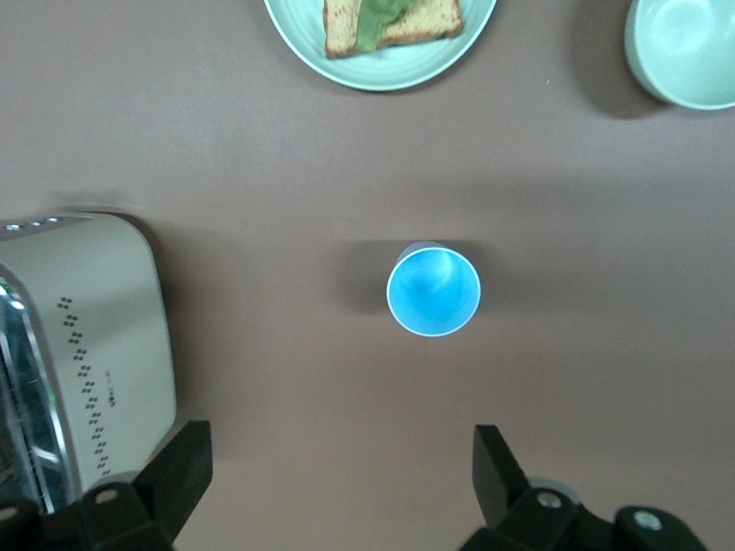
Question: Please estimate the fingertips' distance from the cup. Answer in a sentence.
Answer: The distance from the fingertips to the cup is 29.9 centimetres.

